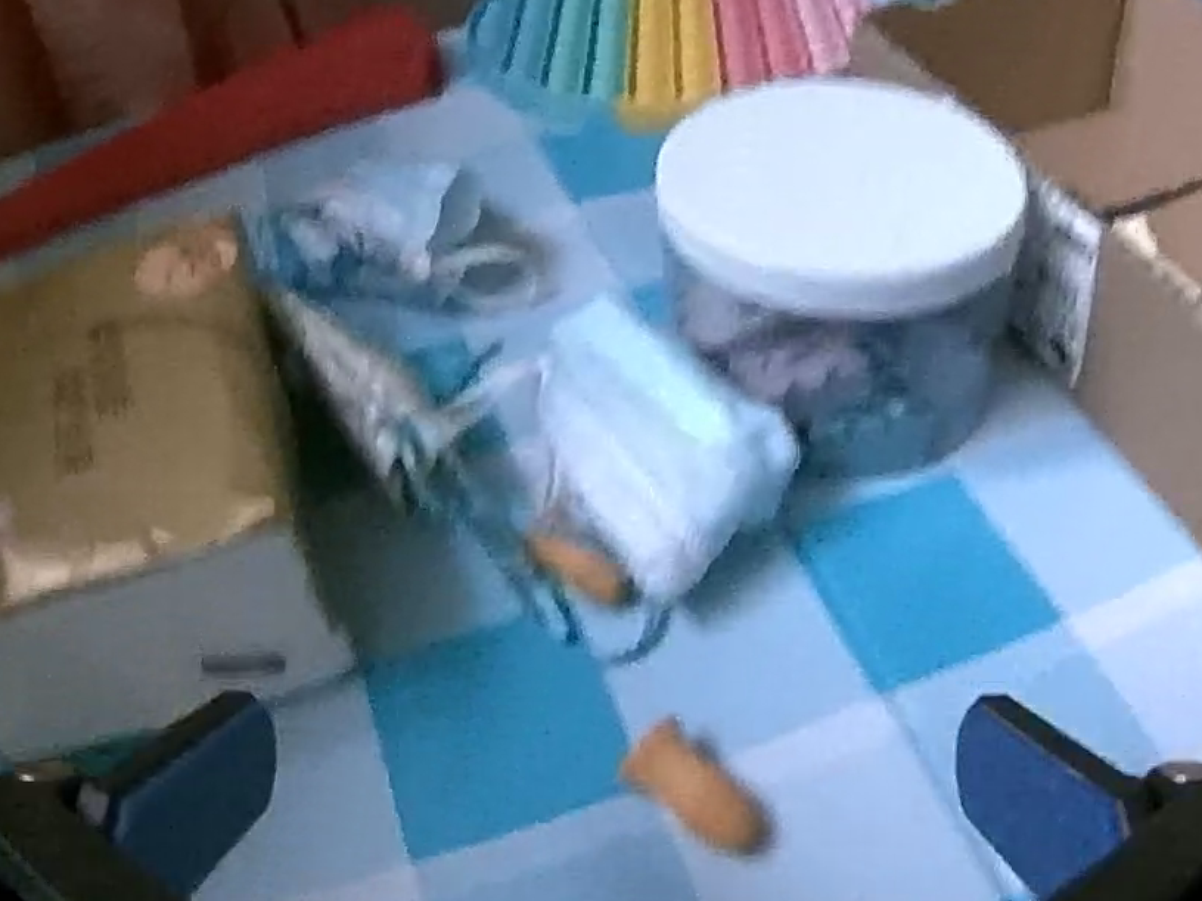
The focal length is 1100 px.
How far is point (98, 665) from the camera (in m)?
0.22
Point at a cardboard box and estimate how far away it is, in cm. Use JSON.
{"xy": [1140, 109], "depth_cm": 39.9}
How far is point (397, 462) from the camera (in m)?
0.27
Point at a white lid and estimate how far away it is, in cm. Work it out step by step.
Location: (804, 196)
Endpoints: (657, 181), (1023, 215)
Apparent size = sqrt((1023 - 657)**2 + (215 - 181)**2) = 368 px
Actual size ~ 9.5 cm
Distance = focal length * actual size / apparent size = 1100 * 9.5 / 368 = 28.4 cm
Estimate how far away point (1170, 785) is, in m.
0.09
